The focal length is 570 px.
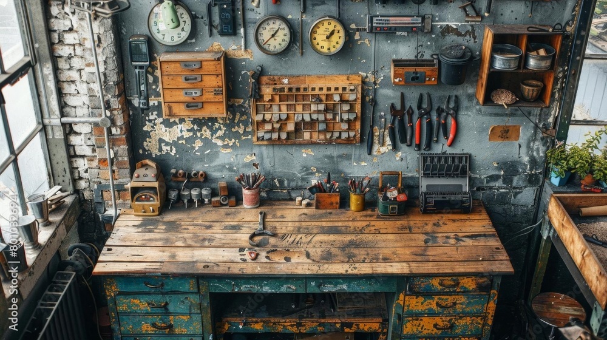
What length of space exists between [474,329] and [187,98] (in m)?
2.42

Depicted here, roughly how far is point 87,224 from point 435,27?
2.85m

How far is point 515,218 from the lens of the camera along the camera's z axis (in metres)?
4.33

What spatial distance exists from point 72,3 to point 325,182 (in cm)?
202

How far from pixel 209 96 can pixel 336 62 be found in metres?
0.88

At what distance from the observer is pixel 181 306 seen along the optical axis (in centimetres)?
365

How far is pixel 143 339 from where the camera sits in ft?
12.4

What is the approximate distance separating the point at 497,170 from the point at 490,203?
263mm

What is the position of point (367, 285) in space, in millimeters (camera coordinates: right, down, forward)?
(400, 723, 3576)

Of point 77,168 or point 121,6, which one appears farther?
point 77,168

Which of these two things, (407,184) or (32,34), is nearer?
(32,34)

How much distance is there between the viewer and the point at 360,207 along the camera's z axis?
409 cm

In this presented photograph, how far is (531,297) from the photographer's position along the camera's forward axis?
4.27 m

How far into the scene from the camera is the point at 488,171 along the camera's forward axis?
4199 millimetres

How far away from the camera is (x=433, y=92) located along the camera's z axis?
156 inches

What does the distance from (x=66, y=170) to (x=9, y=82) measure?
2.94 ft

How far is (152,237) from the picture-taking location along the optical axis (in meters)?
3.79

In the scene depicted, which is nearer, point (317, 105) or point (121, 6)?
point (121, 6)

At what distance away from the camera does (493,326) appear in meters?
4.21

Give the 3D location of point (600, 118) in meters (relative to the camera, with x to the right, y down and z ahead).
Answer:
(2.09, -0.36, 4.03)

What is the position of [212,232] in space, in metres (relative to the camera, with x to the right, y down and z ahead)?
(-0.61, 0.42, 3.85)
